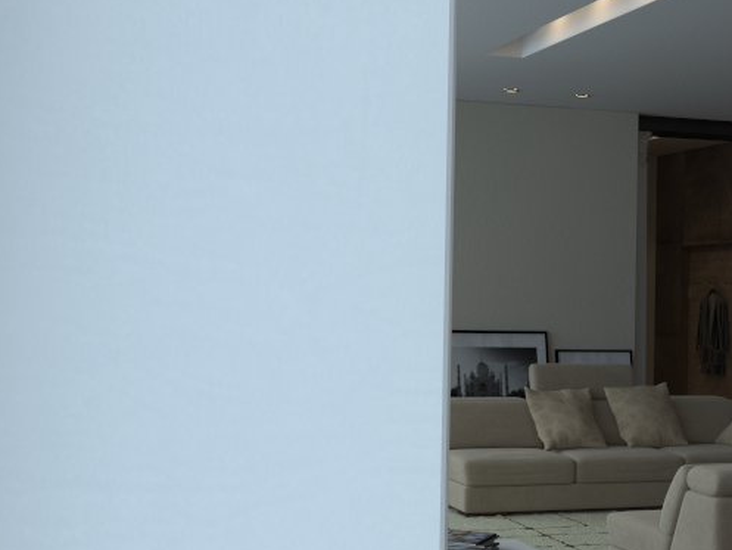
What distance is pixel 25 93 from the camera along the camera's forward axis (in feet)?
1.97

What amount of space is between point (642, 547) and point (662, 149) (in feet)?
27.3

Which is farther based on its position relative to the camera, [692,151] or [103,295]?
[692,151]

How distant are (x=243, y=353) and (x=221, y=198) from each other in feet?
0.24

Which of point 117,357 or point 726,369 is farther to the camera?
point 726,369

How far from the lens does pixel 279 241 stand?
0.63 meters

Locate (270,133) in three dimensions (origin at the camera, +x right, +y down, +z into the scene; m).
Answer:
(-0.05, -0.07, 0.63)

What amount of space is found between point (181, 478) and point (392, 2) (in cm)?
25

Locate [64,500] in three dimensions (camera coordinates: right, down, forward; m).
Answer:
(-0.14, 0.10, 0.60)

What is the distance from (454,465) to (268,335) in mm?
7837

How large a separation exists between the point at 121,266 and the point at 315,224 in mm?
95

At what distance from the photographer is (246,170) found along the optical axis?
63cm

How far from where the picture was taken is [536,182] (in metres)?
10.7

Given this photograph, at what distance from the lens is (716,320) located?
516 inches

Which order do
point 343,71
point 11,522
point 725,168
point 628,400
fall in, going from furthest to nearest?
1. point 725,168
2. point 628,400
3. point 343,71
4. point 11,522

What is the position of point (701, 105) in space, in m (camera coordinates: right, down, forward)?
(2.73, -1.38, 10.52)

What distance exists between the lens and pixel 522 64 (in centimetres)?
887

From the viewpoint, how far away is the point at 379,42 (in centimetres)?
65

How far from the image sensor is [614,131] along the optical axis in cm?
1092

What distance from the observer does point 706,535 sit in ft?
17.8

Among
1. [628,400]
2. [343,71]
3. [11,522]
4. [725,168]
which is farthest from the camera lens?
[725,168]

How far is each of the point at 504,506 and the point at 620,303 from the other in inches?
126

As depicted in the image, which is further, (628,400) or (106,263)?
(628,400)
